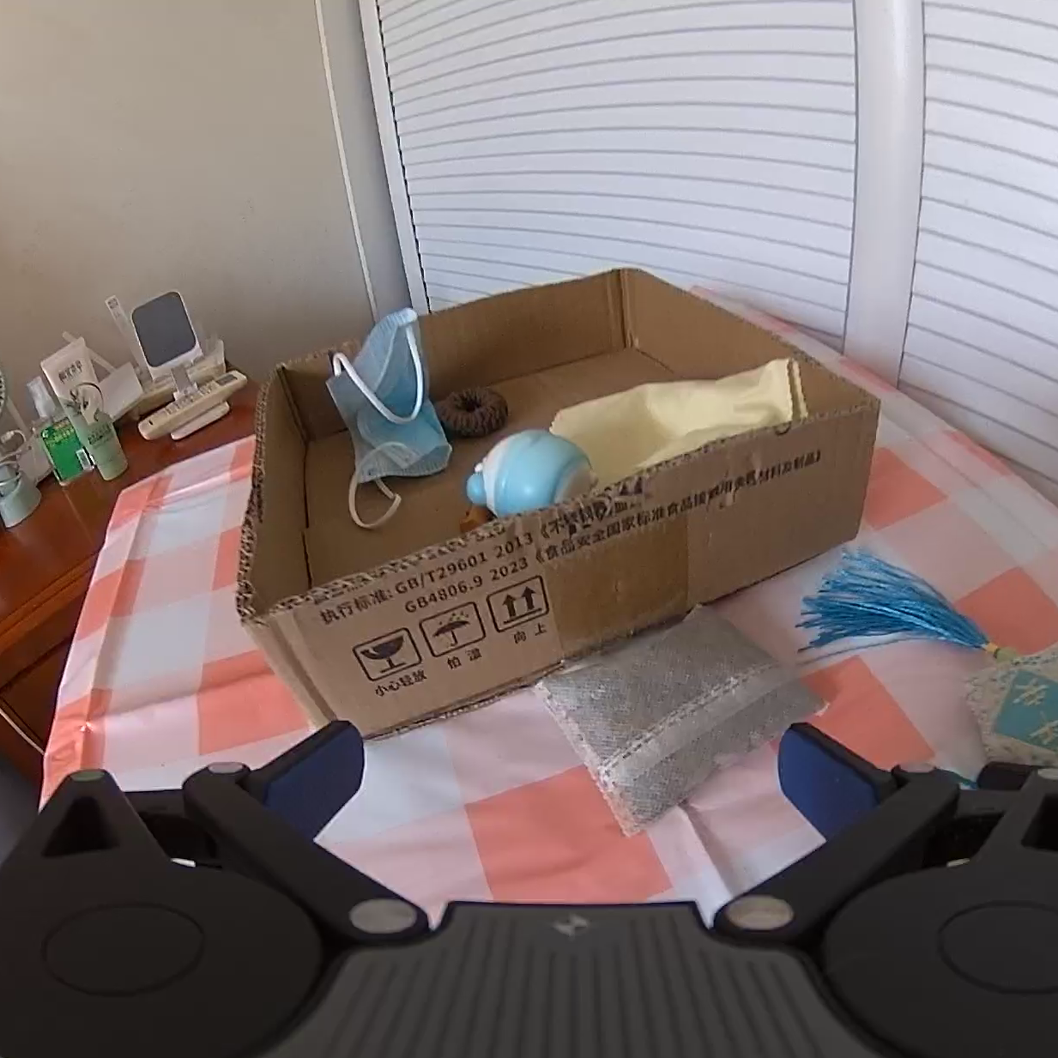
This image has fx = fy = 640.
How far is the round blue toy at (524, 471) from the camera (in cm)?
28.1
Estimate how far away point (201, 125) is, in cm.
60.7
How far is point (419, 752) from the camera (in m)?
0.229
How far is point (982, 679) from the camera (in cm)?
20.3
